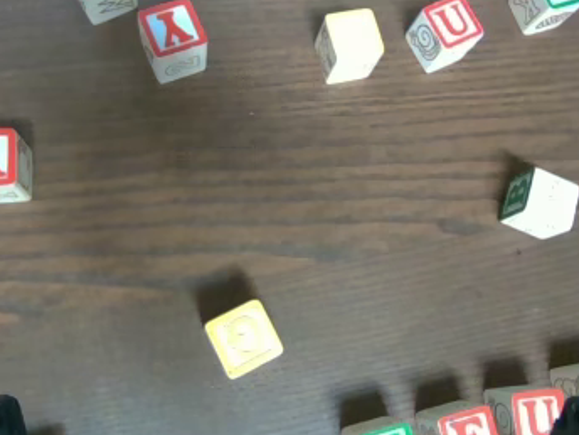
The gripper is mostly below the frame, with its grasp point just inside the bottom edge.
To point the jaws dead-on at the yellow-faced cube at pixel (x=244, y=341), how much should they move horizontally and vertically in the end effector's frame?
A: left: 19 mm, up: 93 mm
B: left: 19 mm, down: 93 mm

B

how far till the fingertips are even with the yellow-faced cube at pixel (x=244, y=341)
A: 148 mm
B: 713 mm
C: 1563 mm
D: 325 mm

A

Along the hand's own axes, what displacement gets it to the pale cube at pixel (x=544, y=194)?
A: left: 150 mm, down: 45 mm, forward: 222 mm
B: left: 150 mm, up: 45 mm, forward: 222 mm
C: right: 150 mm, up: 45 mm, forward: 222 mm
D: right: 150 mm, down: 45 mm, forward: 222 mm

D

